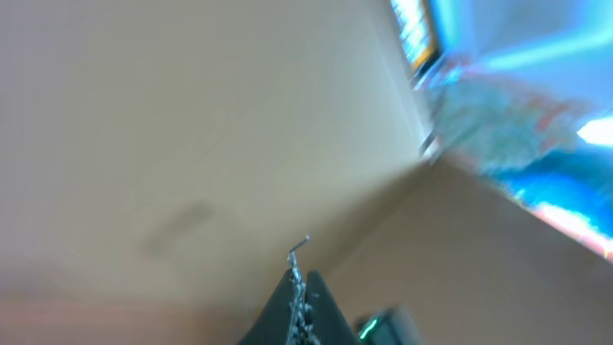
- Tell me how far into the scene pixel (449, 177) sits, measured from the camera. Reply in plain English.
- Pixel (449, 177) sits 1.014 meters from the camera.
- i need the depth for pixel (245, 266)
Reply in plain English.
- Pixel (245, 266) lies at roughly 0.784 meters from the camera.
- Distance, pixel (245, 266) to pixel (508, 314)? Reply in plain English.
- Between pixel (245, 266) and pixel (508, 314), the distance is 0.673 meters.
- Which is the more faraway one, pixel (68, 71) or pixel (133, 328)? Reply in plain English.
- Of the two, pixel (68, 71) and pixel (133, 328), the farther is pixel (133, 328).
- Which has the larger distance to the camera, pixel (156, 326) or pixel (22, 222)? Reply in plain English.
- Measured from the camera, the farther of pixel (156, 326) and pixel (22, 222) is pixel (156, 326).
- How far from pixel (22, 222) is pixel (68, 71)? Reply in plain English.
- The segment joining pixel (68, 71) and pixel (22, 222) has a length of 0.226 meters.
